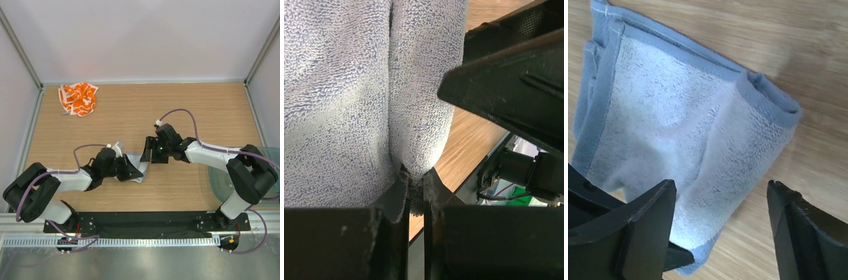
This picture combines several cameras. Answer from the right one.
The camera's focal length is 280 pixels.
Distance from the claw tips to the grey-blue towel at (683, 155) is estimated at 5.7 centimetres.
